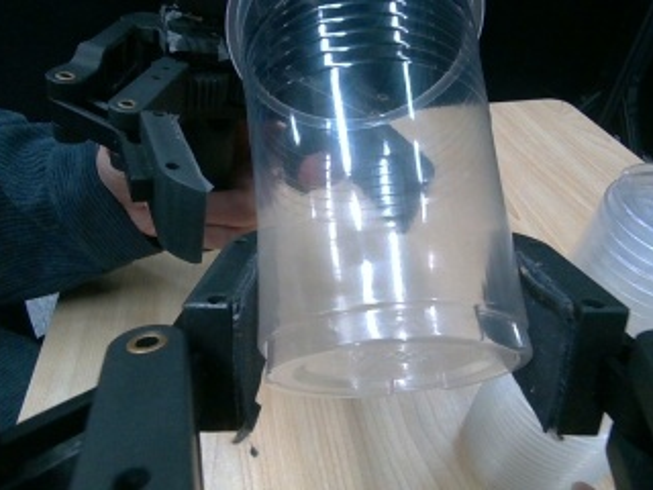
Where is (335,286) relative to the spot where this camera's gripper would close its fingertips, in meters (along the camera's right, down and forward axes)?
(-0.010, 0.000, -0.043)

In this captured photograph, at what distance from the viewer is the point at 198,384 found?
0.073 meters

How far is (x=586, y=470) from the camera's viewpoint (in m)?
0.194

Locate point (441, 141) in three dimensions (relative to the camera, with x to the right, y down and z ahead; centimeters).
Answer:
(2.0, -1.7, 7.4)

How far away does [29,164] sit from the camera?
26.2 centimetres

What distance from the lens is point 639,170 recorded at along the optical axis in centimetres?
15.1

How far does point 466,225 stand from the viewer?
0.238 ft

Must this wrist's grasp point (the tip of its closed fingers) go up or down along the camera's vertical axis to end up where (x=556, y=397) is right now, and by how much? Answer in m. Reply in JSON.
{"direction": "down", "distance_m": 0.020}

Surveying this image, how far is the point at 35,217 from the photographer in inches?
10.53

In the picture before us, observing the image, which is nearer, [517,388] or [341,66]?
[341,66]

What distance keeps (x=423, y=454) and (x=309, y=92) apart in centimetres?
24.4

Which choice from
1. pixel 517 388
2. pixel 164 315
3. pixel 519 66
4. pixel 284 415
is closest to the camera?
pixel 517 388

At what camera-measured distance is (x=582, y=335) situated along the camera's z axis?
6.9cm

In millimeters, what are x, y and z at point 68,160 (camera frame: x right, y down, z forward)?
(-146, -48, 253)

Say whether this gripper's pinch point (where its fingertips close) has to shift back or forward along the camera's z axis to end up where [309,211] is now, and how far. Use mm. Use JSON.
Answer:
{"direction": "back", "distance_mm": 39}

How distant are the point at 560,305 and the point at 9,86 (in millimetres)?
989

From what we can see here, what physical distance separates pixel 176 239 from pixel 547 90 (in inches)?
56.82

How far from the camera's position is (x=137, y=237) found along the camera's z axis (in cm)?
27.3

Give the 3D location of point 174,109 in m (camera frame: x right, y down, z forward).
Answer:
(-0.052, -0.047, 0.154)

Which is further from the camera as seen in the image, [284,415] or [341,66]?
[284,415]

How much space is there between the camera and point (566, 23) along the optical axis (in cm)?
115.9

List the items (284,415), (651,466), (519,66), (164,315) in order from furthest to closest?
(519,66) > (164,315) > (284,415) > (651,466)

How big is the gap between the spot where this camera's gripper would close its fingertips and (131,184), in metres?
0.066

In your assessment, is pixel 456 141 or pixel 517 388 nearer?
pixel 456 141

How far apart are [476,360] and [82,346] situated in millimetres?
310

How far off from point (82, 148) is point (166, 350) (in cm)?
22.8

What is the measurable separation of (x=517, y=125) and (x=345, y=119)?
0.550 meters
